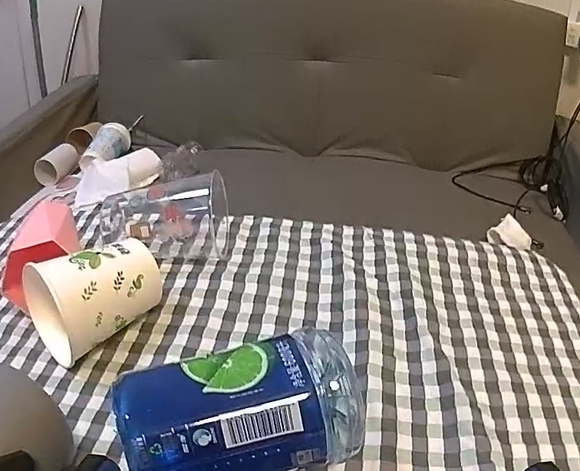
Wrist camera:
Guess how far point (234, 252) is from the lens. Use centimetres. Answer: 39.9 centimeters.
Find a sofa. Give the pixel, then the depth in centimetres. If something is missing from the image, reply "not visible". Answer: (323, 61), 106.9 centimeters
